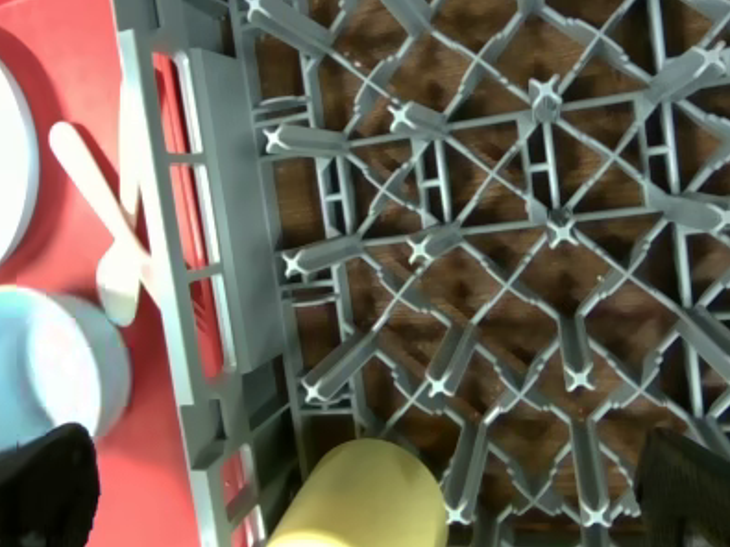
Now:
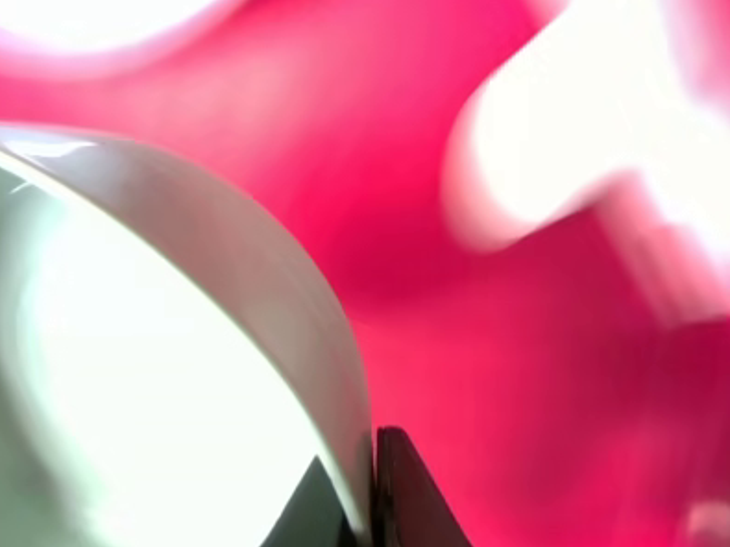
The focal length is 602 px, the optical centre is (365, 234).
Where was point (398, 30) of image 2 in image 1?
[72, 251]
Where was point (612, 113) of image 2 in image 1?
[144, 265]
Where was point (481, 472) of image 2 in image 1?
[157, 435]
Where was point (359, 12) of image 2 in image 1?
[58, 248]
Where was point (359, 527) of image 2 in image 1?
on the gripper
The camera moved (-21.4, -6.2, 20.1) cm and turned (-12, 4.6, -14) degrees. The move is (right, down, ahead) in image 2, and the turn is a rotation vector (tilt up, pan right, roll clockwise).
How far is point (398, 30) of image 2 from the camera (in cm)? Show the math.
Match in image 1: (72, 251)
Lens distortion: small
Without the rotation = (72, 251) rotated by (12, -4.6, 14) degrees = (21, 39)
Shift in x = 21 − 398 = -377 px
Pixels from centre = 21 − 365 = -344 px
Depth = (focal length × move right − pixels from centre × move ahead) ÷ shift = (602 × (-21.4) − (-344) × 20.1) ÷ (-377) = (-12882.8 − (-6914.4)) ÷ (-377) = -5968.4 ÷ (-377) = 15.8 cm
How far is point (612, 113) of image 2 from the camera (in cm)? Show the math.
Match in image 1: (144, 265)
Lens distortion: small
Without the rotation = (144, 265) rotated by (12, -4.6, 14) degrees = (97, 74)
Shift in x = 97 − 612 = -515 px
Pixels from centre = 97 − 365 = -268 px
Depth = (focal length × move right − pixels from centre × move ahead) ÷ shift = (602 × (-21.4) − (-268) × 20.1) ÷ (-515) = (-12882.8 − (-5386.8)) ÷ (-515) = -7496 ÷ (-515) = 14.6 cm
